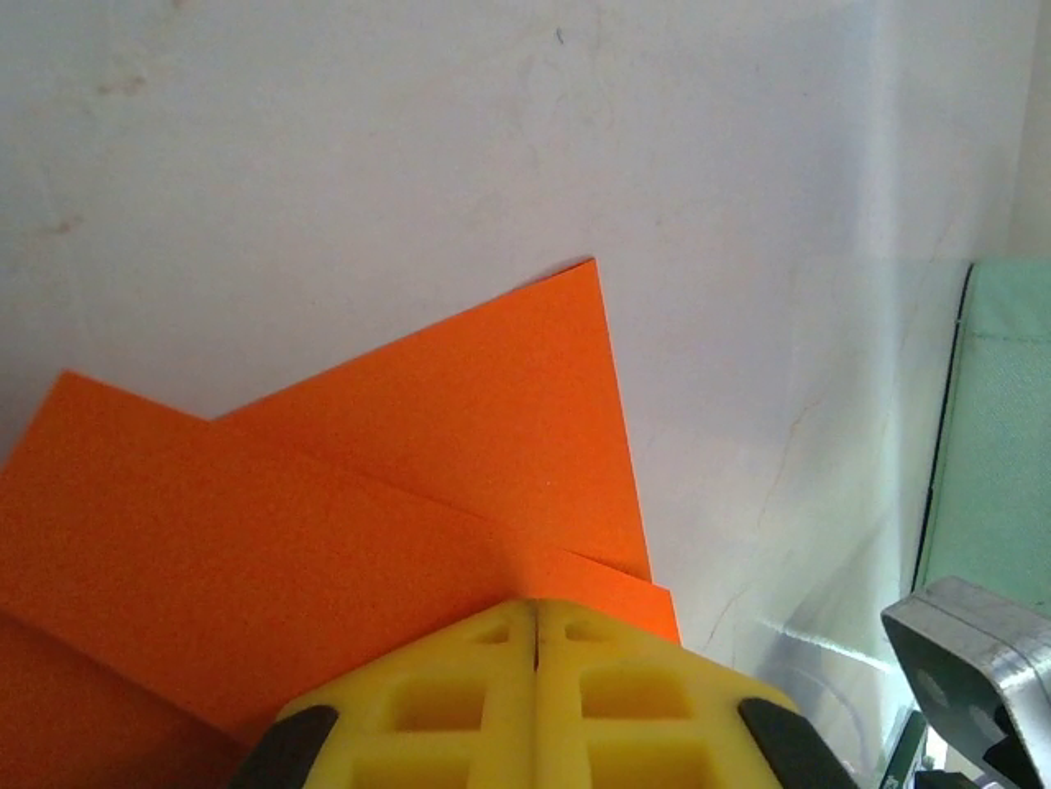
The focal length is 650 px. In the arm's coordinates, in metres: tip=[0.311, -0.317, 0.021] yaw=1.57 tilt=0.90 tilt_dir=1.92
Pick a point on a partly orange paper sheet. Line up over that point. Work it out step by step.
Partly orange paper sheet: at (227, 571)
Going straight down, the gripper lands at: (514, 624)
Error right in the image: about -0.041 m
Error up in the image: about 0.024 m
Image right, in the arm's axes = (cos(yaw), sin(yaw)) = (cos(1.57), sin(1.57)) = (0.001, 1.000)
Image up, in the arm's axes = (-sin(yaw), cos(yaw)) = (-1.000, 0.001)
Move = error right * image right + error up * image up = -0.041 * (0.001, 1.000) + 0.024 * (-1.000, 0.001) = (-0.024, -0.041) m
Goal = tip + move = (0.311, -0.317) + (-0.024, -0.041) = (0.287, -0.358) m
Length of the move = sqrt((-0.024)^2 + (-0.041)^2) = 0.048 m
Lined up before moving (within 0.02 m)? 0.048 >= 0.02, so no
